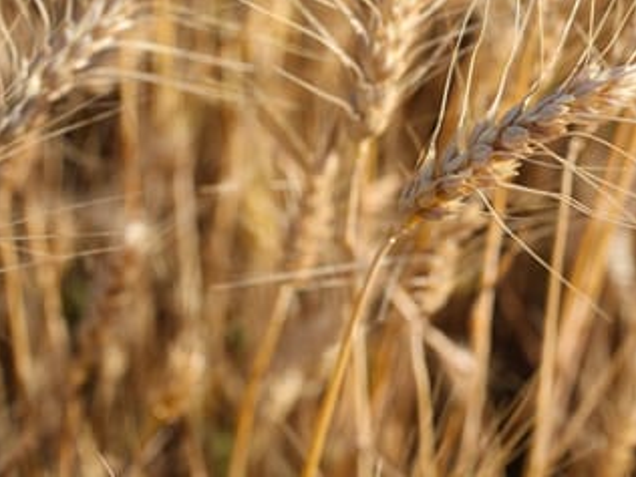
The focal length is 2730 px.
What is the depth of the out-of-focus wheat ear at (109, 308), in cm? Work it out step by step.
Endpoints: (131, 217), (78, 399)
True size ≈ 6.2 cm
Size in the image = √((131 − 78)² + (399 − 217)²) = 190 px
Depth = focal length × true size ÷ size in the image = 2730 × 6.2 ÷ 190 = 89.1 cm
